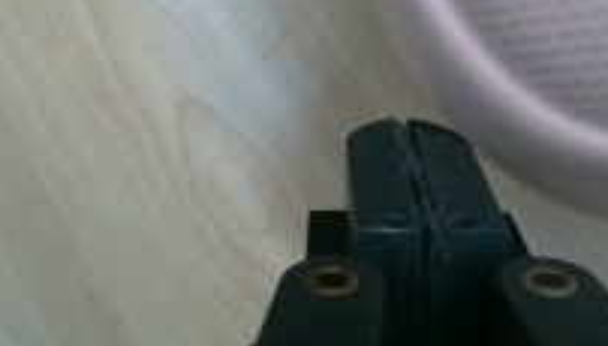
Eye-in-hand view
1. depth from camera for the point at (x=263, y=160)
Measure in centimeters. Just the number.
18.8
2. Check if the point at (x=70, y=332) is closer to camera than the point at (x=588, y=290). Reply YES or NO.
NO
3. Which is closest to the camera between the point at (x=428, y=248) and the point at (x=248, y=76)?
point at (x=428, y=248)
